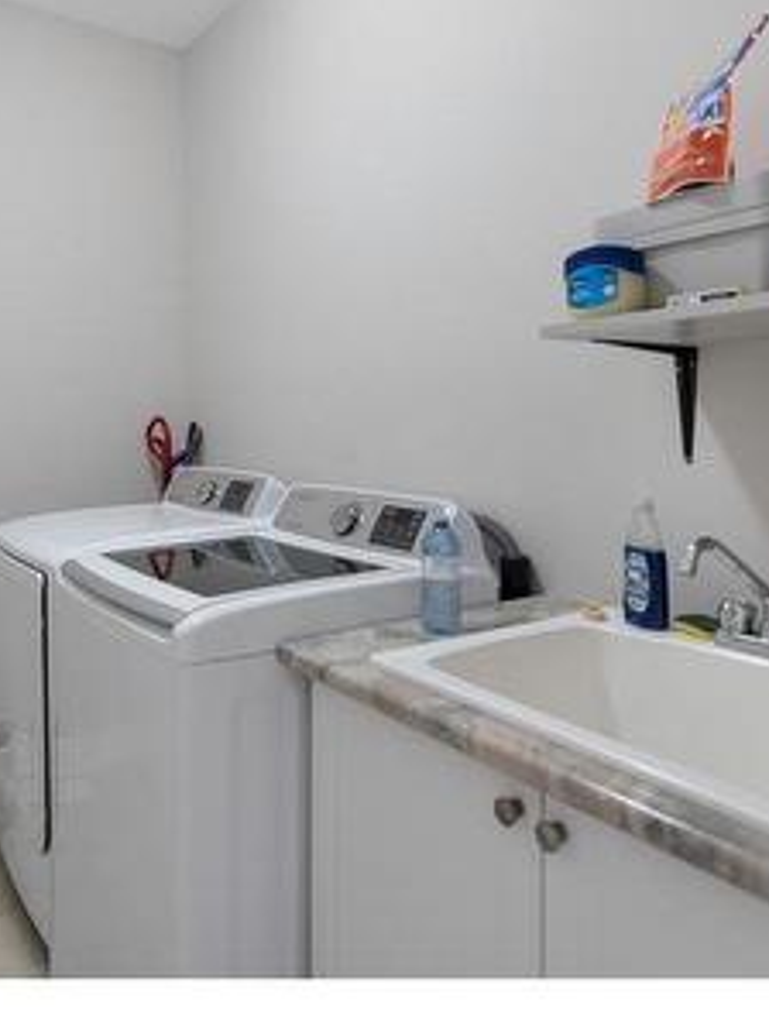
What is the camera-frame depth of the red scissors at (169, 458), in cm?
296.3
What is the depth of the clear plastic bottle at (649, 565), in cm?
128.4
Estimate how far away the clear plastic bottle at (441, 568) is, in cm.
133.9
